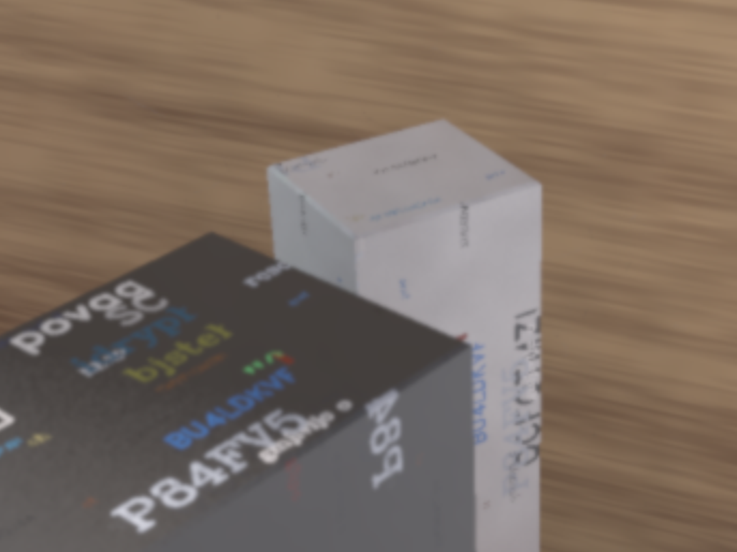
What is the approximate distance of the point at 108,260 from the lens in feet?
1.75

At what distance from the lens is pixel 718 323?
441 millimetres

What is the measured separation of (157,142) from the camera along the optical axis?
19.71 inches

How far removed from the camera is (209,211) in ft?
1.66

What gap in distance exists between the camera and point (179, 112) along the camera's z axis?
491 mm
